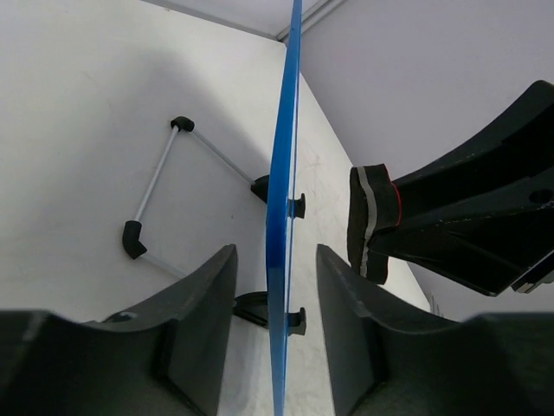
Could you figure out which of point (254, 76) and point (207, 376) is farther away? point (254, 76)
Identify whichever of point (131, 78) and point (520, 208) lies farther from the camera. point (131, 78)
Which is nearer in depth, point (194, 393) or point (447, 147)? point (194, 393)
